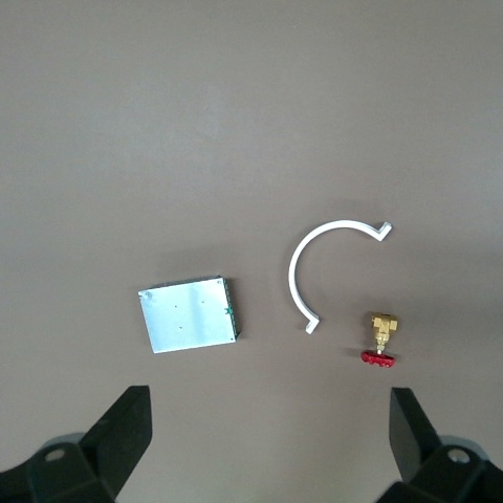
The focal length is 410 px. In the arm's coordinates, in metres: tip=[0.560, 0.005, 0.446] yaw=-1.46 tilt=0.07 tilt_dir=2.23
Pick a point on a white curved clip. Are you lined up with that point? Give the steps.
White curved clip: pixel (379, 235)
Spot straight below the gripper: (307, 259)
Error right in the image ≈ 0.105 m
Error up in the image ≈ 0.038 m
Image right, in the arm's axes = (cos(yaw), sin(yaw)) = (cos(-1.46), sin(-1.46)) = (0.111, -0.994)
Image up, in the arm's axes = (-sin(yaw), cos(yaw)) = (0.994, 0.111)
Move = error right × image right + error up × image up = 0.105 × (0.111, -0.994) + 0.038 × (0.994, 0.111) = (0.049, -0.100) m
New position = tip + move = (0.560, 0.005) + (0.049, -0.100) = (0.609, -0.095) m
Length of the move = √(0.049² + (-0.100)²) = 0.111 m
Lined up (within 0.02 m)? 0.111 ≥ 0.02, so no
